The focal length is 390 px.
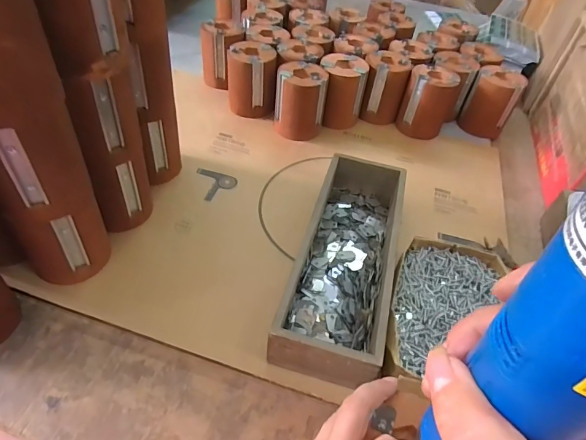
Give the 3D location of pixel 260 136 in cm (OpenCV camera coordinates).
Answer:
(-5.5, -13.9, 65.1)

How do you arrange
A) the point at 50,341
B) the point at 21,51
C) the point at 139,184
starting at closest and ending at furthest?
the point at 21,51 → the point at 50,341 → the point at 139,184

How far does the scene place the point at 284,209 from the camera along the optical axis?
1.738ft

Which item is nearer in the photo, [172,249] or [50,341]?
[50,341]

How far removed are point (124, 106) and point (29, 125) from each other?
10.7 cm

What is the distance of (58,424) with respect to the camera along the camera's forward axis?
1.142 ft

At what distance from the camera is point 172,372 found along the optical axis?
0.387 meters

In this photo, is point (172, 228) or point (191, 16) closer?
point (172, 228)

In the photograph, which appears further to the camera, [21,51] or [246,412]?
[246,412]

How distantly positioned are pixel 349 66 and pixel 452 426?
60.0 cm

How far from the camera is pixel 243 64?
1.979 feet

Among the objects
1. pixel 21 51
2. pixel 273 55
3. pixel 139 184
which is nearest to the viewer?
pixel 21 51

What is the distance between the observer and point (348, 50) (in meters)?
0.668

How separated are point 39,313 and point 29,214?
0.417 ft

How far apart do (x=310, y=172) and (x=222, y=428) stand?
1.170 ft

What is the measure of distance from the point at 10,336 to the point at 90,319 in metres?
0.074

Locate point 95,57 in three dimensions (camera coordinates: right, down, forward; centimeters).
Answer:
(-16.9, -13.9, 33.5)

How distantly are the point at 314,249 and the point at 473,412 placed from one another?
341 mm

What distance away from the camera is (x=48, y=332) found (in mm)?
405

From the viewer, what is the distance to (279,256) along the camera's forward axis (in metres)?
0.479

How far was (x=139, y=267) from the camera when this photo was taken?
46.0cm

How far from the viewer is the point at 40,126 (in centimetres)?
30.7

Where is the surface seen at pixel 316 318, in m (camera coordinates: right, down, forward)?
(0.023, 0.100, 0.397)
